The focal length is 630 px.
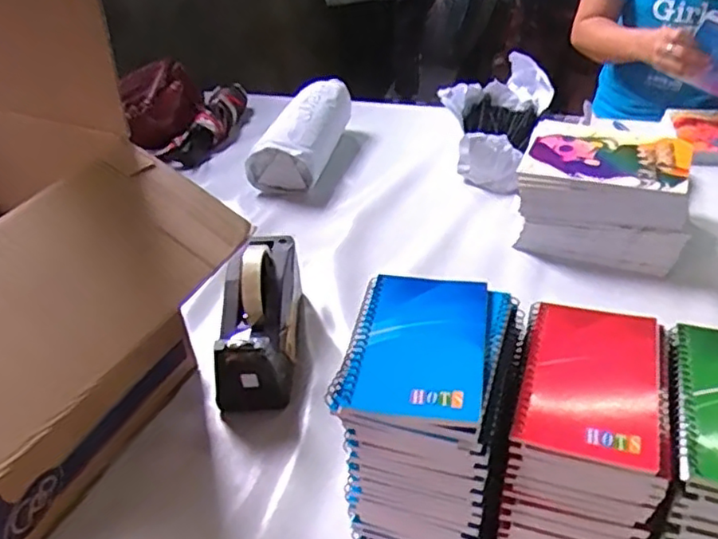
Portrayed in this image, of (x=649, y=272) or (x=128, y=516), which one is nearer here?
(x=128, y=516)

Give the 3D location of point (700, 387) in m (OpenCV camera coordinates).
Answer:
(0.214, 0.074, 0.395)

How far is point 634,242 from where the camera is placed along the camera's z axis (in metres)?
0.78

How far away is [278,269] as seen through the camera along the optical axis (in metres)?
0.71

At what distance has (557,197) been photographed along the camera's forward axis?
785mm

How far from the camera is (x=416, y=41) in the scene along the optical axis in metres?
1.67

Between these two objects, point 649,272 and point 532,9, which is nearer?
point 649,272

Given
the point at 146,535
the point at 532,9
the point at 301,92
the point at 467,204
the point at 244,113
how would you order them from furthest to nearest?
the point at 532,9, the point at 244,113, the point at 301,92, the point at 467,204, the point at 146,535

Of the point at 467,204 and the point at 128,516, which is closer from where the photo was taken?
the point at 128,516

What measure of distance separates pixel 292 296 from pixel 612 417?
1.350ft

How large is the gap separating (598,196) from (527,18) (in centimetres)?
140.2

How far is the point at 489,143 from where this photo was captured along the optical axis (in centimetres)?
93.1

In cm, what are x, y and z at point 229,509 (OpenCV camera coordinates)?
(-11.8, 21.8, 57.2)

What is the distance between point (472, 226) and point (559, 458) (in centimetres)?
55.2

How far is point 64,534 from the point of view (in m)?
0.57

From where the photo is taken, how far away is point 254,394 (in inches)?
25.53

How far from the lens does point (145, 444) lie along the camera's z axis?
0.64 meters

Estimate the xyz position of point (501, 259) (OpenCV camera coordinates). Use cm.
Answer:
(18.9, -1.3, 83.4)

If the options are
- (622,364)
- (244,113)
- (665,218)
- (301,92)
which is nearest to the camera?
(622,364)

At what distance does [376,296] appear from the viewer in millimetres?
447

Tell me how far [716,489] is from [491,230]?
1.838 ft

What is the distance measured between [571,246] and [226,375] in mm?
467

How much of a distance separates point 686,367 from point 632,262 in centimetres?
41.5
